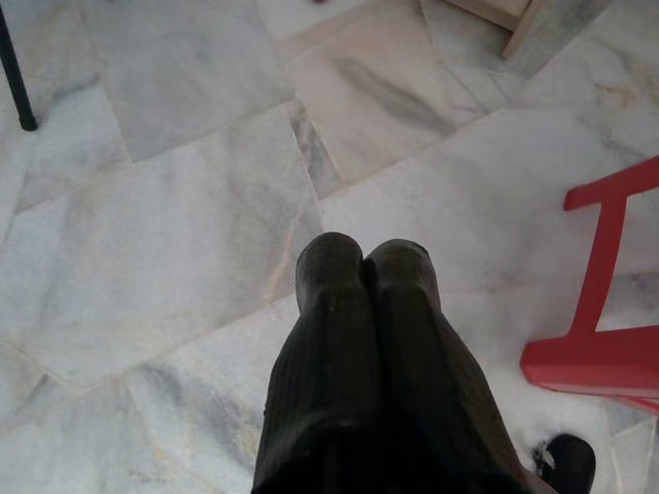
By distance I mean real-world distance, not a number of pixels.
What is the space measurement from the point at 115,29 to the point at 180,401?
0.710m

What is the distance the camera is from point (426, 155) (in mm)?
709

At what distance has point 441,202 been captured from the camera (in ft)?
2.255

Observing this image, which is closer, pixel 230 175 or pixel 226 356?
pixel 226 356

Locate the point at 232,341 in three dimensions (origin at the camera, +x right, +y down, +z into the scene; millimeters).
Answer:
(-153, 148, 639)

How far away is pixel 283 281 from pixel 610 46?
28.90 inches

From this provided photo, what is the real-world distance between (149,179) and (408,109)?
46.8 cm

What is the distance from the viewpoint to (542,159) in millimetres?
703

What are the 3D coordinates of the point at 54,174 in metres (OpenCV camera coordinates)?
(-0.488, -0.125, 0.723)

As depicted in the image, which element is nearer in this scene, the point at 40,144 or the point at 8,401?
the point at 8,401

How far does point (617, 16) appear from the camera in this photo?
0.772 metres

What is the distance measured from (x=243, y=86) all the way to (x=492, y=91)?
0.450m

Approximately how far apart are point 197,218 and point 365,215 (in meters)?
0.280

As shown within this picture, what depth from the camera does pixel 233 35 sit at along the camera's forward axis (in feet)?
2.566

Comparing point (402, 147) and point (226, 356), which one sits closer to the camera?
point (226, 356)

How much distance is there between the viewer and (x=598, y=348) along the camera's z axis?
478 millimetres

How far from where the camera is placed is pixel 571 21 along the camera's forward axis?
2.528 ft

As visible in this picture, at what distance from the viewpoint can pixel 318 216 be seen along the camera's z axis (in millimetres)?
686

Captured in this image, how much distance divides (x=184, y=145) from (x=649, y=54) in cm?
85.9

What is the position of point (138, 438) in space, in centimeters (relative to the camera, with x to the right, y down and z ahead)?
(-28.5, 28.6, 60.7)

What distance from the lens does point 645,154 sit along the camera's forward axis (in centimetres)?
70.1
